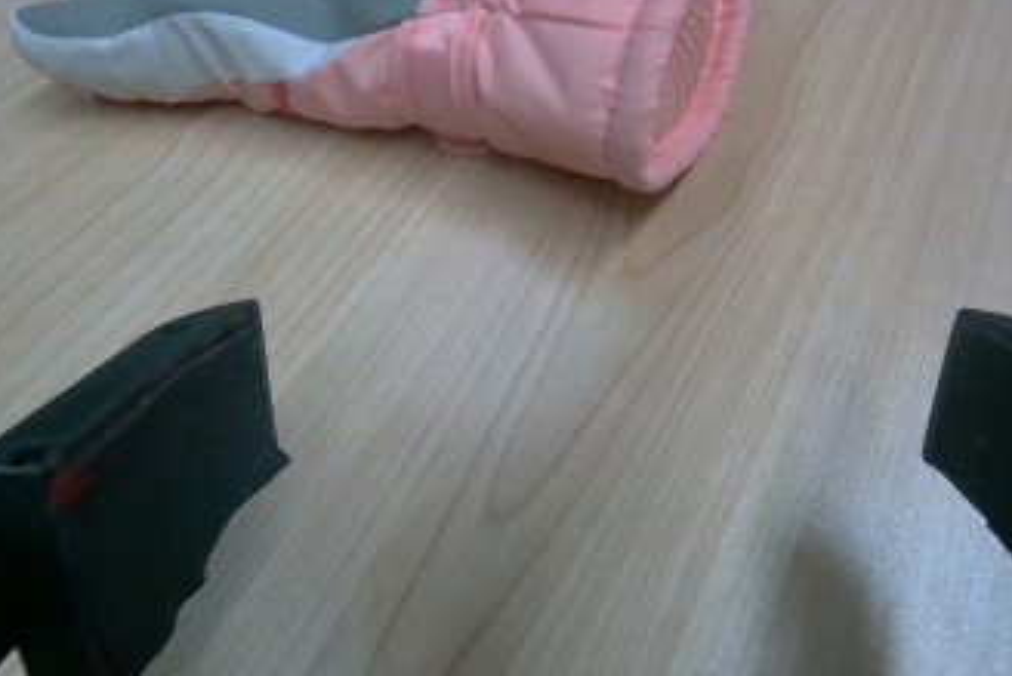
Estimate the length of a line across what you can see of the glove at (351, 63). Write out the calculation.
True size ≈ 18.7 cm
Endpoints: (29, 63), (735, 63)
Size in the image = 735 − 29 = 706 px
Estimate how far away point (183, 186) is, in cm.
17.2
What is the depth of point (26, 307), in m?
0.15
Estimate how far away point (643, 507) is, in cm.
11.6
